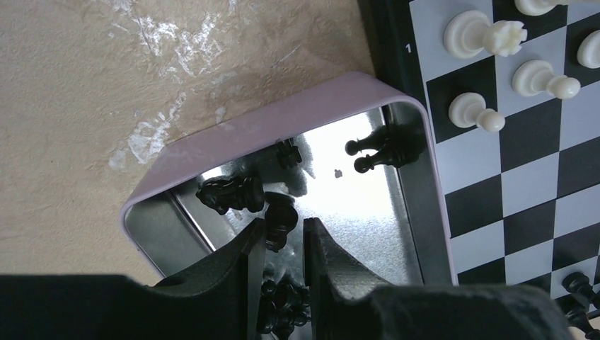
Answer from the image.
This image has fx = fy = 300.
The range from the camera to the spot at pixel <413, 275> is 20.4 centimeters.
Comparing the spot at pixel <229, 251> with the spot at pixel <526, 186>, the nearer to the camera is the spot at pixel <229, 251>.
The spot at pixel <338, 72> appears at a camera distance of 14.0 centimeters.
Of the spot at pixel <278, 171> and the spot at pixel <171, 170>, the shallower in depth is the spot at pixel <171, 170>.
